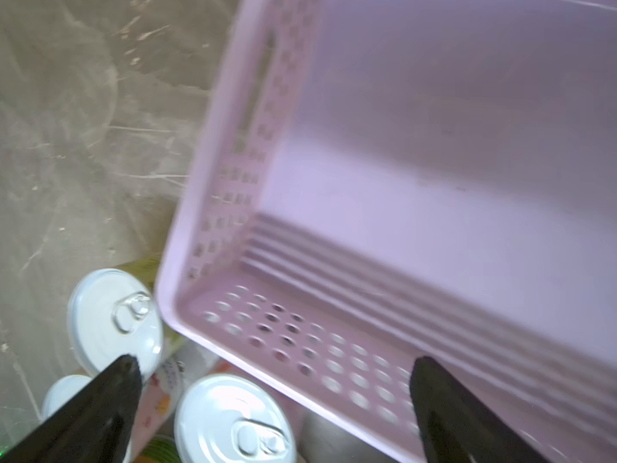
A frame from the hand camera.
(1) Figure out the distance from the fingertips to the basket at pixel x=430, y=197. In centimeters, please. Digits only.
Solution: 15.9
